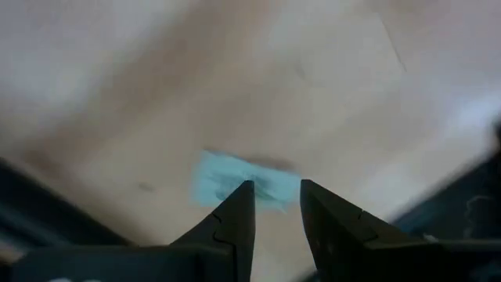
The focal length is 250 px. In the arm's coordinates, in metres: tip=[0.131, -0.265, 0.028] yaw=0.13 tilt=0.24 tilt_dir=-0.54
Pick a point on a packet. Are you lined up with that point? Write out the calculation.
Packet: pixel (234, 178)
Going straight down, the gripper lands at: (256, 141)
Gap right in the picture ~ -0.014 m
Gap up in the picture ~ -0.022 m
Picture right, in the arm's axes = (cos(yaw), sin(yaw)) = (cos(0.13), sin(0.13)) = (0.992, 0.130)
Picture up, in the arm's axes = (-sin(yaw), cos(yaw)) = (-0.130, 0.992)
Move = gap right * picture right + gap up * picture up = -0.014 * (0.992, 0.130) + (-0.022) * (-0.130, 0.992) = (-0.011, -0.024) m
New position = tip + move = (0.131, -0.265) + (-0.011, -0.024) = (0.120, -0.289) m
Distance to move = sqrt((-0.011)**2 + (-0.024)**2) = 0.026 m
Lined up (within 0.02 m)? 0.026 >= 0.02, so no
